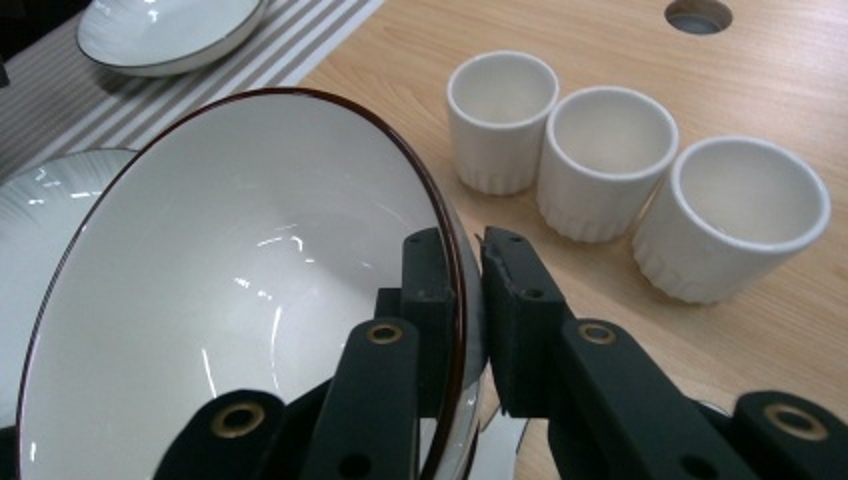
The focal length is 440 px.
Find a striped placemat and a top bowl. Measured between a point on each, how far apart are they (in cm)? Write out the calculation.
Striped placemat: at (75, 107), depth ≈ 38.7 cm
Top bowl: at (149, 37), depth ≈ 42.0 cm
Offset in the image plane ≈ 9.1 cm
Depth offset = 42.0 - 38.7 = 3.3 cm
Distance = sqrt(offset in the image plane^2 + depth offset^2) = sqrt(9.1^2 + 3.3^2) = 9.7 cm
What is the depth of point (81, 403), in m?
0.145
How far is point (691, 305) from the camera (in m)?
0.238
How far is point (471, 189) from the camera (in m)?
0.293
